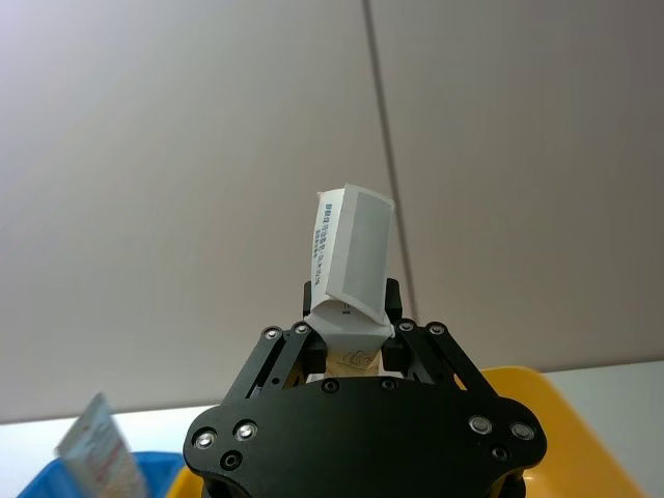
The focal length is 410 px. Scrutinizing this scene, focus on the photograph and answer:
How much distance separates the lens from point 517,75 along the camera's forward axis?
0.412m

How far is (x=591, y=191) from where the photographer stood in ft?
1.445

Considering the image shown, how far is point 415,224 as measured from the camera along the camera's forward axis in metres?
0.485

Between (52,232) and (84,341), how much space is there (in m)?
0.167

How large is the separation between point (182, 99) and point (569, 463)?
20.56 inches

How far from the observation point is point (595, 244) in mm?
460

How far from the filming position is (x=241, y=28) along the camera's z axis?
429 millimetres

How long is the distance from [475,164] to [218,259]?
0.333 metres

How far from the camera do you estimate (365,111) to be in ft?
1.460

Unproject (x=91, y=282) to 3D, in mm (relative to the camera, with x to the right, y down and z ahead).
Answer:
(-330, 49, 551)

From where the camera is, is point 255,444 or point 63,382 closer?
point 255,444

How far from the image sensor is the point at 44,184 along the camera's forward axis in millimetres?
509

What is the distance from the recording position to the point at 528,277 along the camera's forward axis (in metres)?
0.486

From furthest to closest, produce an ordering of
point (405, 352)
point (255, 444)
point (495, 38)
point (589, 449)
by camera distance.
1. point (495, 38)
2. point (589, 449)
3. point (405, 352)
4. point (255, 444)

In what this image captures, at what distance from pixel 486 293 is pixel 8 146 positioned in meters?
0.613

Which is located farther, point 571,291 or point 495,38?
point 571,291

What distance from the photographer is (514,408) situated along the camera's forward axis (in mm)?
110

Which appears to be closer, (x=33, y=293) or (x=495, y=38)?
(x=495, y=38)

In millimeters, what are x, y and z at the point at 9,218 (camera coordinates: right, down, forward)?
(-425, -37, 529)

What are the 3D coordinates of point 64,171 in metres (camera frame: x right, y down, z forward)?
(-0.333, -0.093, 0.500)

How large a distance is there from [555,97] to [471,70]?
9.0 cm

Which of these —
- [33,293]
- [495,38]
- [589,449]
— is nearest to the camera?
[589,449]

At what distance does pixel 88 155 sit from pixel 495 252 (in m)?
0.503
